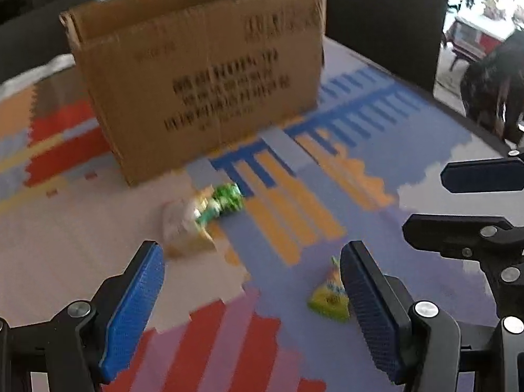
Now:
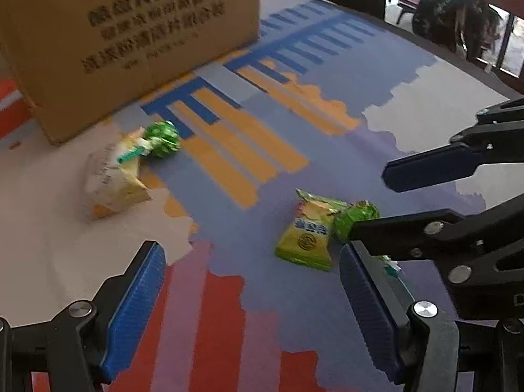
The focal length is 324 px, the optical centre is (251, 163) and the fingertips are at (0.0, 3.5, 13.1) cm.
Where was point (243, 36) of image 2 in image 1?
[303, 103]
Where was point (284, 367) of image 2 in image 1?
[300, 391]
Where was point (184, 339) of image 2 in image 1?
[227, 364]
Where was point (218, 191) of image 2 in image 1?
[270, 249]
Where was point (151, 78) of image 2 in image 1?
[220, 137]
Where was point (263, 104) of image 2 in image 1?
[314, 175]
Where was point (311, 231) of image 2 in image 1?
[338, 292]
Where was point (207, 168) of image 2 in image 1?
[262, 227]
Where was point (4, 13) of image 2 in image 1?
[98, 73]
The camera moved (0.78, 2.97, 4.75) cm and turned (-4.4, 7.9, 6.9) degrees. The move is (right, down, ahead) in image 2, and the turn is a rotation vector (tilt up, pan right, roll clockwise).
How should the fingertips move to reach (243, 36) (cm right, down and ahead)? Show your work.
Match in image 1: (303, 103)
Lens distortion: too large to triangulate
Depth ≈ 30.1 cm
Right of the camera ≈ -0.9 cm
Down from the camera ≈ -12.5 cm
Offset = (right, down, depth) - fingertips = (-0.9, -12.5, 30.1) - (0.0, 3.5, 13.1) = (-0.9, -16.0, 17.0) cm
Would closing now pinch that exact spot? no
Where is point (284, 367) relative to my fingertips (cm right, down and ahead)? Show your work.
Match in image 1: (300, 391)
Lens distortion: too large to triangulate
Depth ≈ 13.0 cm
Right of the camera ≈ 1.5 cm
Down from the camera ≈ 9.6 cm
Offset = (right, down, depth) - fingertips = (1.5, 9.6, 13.0) - (0.0, 3.5, 13.1) = (1.5, 6.1, -0.1) cm
Would closing now pinch that exact spot? no
